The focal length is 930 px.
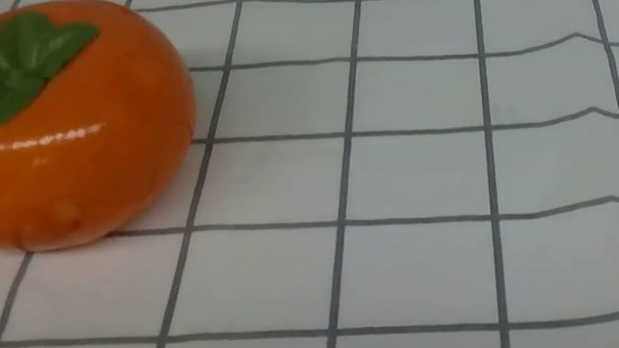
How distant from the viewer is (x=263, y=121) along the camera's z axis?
32.3cm

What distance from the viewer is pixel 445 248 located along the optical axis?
0.27 m

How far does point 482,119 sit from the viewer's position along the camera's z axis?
0.31m

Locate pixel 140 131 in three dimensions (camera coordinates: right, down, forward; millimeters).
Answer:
(-46, -12, 263)

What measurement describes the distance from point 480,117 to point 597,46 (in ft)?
0.18

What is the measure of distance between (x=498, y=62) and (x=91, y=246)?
0.15 meters

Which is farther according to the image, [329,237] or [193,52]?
[193,52]

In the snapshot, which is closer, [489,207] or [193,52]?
[489,207]

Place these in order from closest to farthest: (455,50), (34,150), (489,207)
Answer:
(34,150), (489,207), (455,50)

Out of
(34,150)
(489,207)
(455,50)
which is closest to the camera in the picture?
(34,150)

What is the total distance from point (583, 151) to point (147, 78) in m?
0.14

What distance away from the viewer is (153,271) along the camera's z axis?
283 millimetres

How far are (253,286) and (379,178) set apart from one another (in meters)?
0.05

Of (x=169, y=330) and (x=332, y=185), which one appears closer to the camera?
(x=169, y=330)

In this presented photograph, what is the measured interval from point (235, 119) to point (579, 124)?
0.386 feet

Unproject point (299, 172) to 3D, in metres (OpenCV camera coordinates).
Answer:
(-0.003, -0.001, 0.303)

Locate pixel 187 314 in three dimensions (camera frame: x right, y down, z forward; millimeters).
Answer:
(-34, 40, 270)

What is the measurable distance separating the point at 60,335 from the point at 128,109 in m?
0.07

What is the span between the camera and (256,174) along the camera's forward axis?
30.5 cm

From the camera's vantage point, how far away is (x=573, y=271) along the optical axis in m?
0.26

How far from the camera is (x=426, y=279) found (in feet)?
0.87

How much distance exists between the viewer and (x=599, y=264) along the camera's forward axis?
257 mm

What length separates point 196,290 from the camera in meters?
0.28
